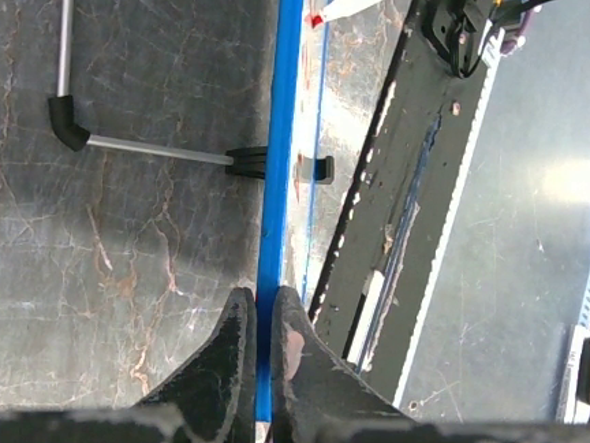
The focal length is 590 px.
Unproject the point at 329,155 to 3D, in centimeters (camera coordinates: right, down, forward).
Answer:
(2.3, -4.4, 39.4)

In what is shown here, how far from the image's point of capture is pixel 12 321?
0.254 metres

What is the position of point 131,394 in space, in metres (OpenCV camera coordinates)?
(-0.084, 0.089, 0.300)

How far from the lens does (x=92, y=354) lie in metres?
0.282

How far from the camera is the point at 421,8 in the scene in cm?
45.6

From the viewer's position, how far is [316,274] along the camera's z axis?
1.295 feet

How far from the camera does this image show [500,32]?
548mm

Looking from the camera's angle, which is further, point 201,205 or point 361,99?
point 361,99

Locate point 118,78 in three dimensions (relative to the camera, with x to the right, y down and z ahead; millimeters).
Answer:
(-86, -69, 283)

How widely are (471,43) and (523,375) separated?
35.4cm

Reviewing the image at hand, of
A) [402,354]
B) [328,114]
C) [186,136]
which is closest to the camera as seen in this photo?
[186,136]

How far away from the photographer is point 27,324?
0.260m

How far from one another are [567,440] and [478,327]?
1.807ft

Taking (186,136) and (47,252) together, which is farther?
(186,136)

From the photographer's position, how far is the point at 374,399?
0.079 meters

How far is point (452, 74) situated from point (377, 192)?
0.134 metres

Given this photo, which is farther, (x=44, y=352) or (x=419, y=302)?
(x=419, y=302)

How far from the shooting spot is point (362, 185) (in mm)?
423

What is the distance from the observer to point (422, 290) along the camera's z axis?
481mm

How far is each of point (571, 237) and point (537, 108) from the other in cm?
17.7

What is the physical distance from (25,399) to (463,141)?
0.396 metres

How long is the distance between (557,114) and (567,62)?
0.204 feet

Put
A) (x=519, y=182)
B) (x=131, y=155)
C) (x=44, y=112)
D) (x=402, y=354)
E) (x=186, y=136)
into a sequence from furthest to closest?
1. (x=519, y=182)
2. (x=402, y=354)
3. (x=186, y=136)
4. (x=131, y=155)
5. (x=44, y=112)
